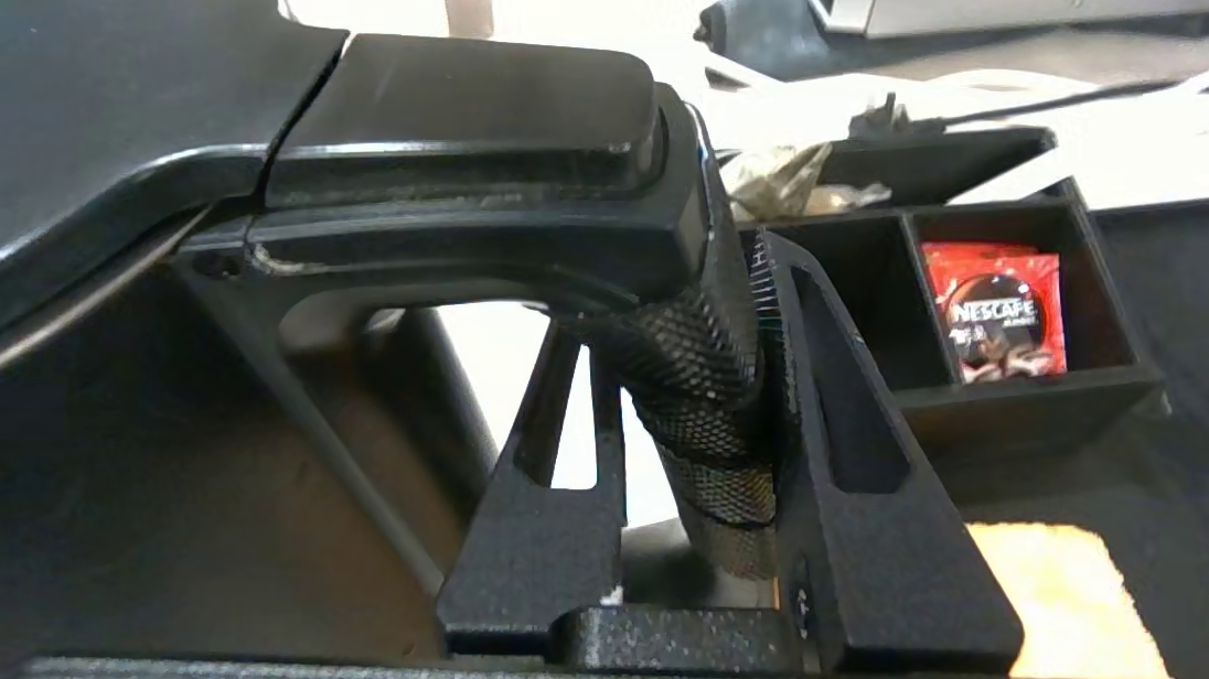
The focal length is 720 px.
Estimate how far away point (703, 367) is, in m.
0.092
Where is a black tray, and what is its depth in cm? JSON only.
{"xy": [1201, 485], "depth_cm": 31.4}
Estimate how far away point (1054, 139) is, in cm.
32.2
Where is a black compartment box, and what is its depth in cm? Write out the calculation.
Pixel: (1015, 417)
Edge pixels: (883, 143), (1082, 440)
Apparent size = sqrt((1082 - 883)^2 + (440 - 143)^2) = 358 px
Physical size: about 15.6 cm
Distance from the camera = focal length * physical size / apparent size = 720 * 15.6 / 358 = 31.4 cm
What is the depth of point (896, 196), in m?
0.337
